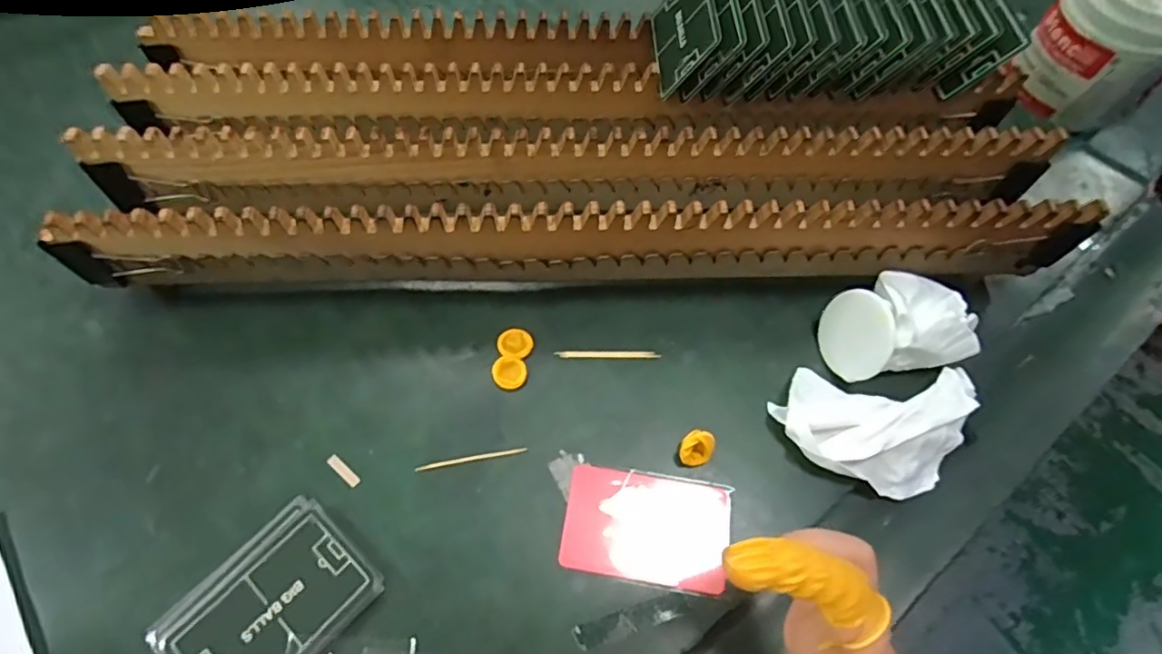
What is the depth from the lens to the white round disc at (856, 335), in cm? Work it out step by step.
Edge pixels: (856, 288), (856, 382)
Real span parallel to the image plane ≈ 5.5 cm
Span in the image = 382 - 288 = 94 px
Focal length ≈ 570 px
Depth = focal length × real span / span in the image = 570 × 5.5 / 94 = 33.4 cm
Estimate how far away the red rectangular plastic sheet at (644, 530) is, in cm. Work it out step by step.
Edge pixels: (564, 515), (729, 542)
Real span parallel to the image plane ≈ 8.9 cm
Span in the image = √((729 - 564)² + (542 - 515)²) = 167 px
Depth = focal length × real span / span in the image = 570 × 8.9 / 167 = 30.4 cm
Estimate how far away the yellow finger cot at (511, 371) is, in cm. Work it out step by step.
Edge pixels: (491, 373), (528, 373)
Real span parallel to the image plane ≈ 2.2 cm
Span in the image = 528 - 491 = 37 px
Depth = focal length × real span / span in the image = 570 × 2.2 / 37 = 33.9 cm
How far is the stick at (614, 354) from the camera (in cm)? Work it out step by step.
Edge pixels: (554, 354), (659, 354)
Real span parallel to the image plane ≈ 6.4 cm
Span in the image = 659 - 554 = 105 px
Depth = focal length × real span / span in the image = 570 × 6.4 / 105 = 34.7 cm
